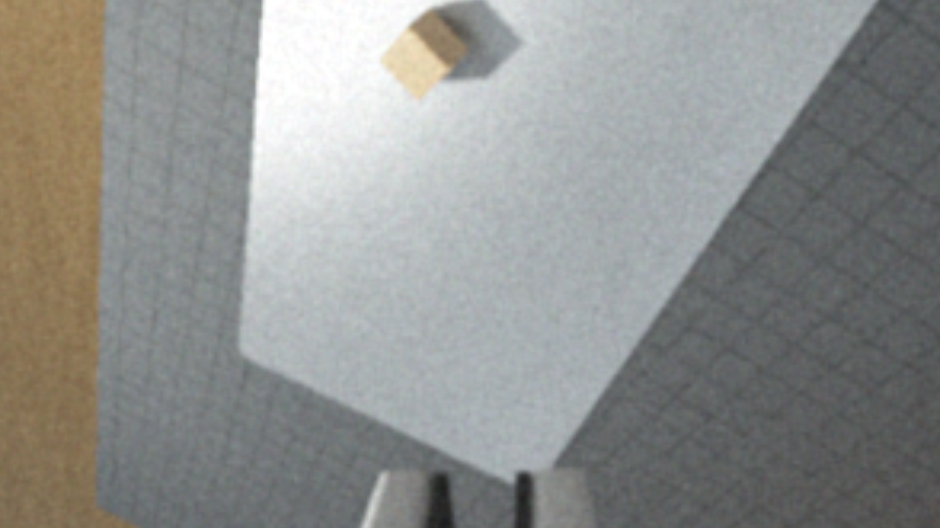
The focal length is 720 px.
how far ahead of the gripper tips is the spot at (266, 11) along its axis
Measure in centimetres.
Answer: Approximately 37.4 centimetres
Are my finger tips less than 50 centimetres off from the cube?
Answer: Yes
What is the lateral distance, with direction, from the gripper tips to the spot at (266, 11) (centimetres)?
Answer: 15.1 centimetres left
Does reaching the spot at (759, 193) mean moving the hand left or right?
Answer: Right
